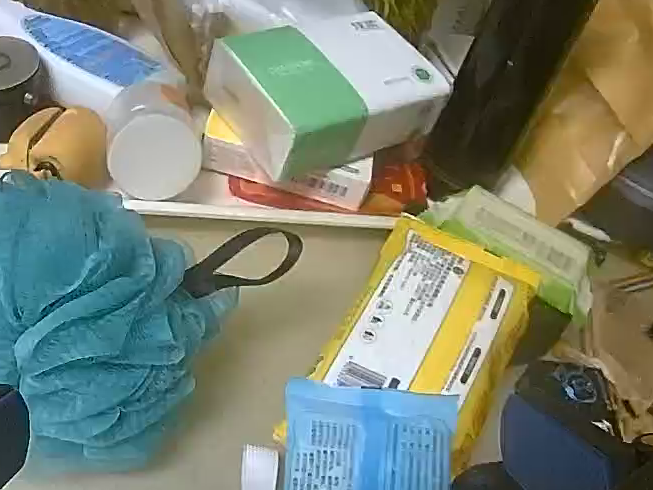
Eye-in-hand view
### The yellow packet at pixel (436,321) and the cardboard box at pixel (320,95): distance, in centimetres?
~15.5 cm

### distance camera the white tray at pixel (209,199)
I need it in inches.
~18.2 in

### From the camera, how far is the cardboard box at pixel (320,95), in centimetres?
~43.1 cm

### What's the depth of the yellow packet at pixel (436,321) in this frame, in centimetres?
~35.0 cm

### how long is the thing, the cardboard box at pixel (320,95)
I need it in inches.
~5.7 in

